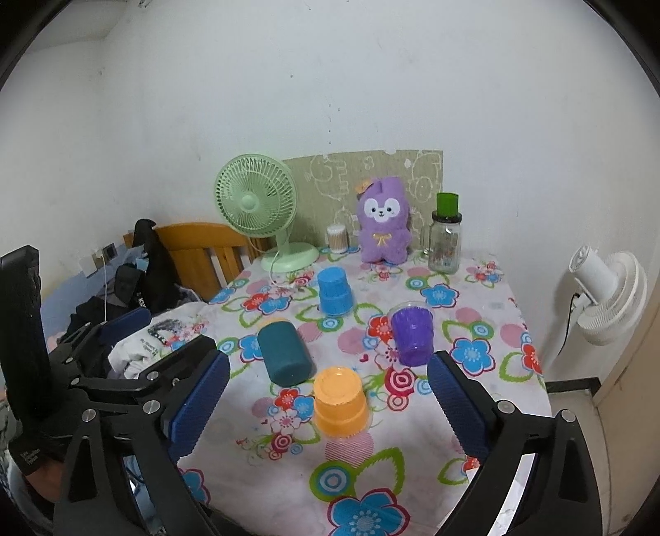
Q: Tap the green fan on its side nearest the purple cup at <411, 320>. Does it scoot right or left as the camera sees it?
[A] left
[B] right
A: A
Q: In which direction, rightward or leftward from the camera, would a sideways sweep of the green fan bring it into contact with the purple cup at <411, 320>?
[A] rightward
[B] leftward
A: A
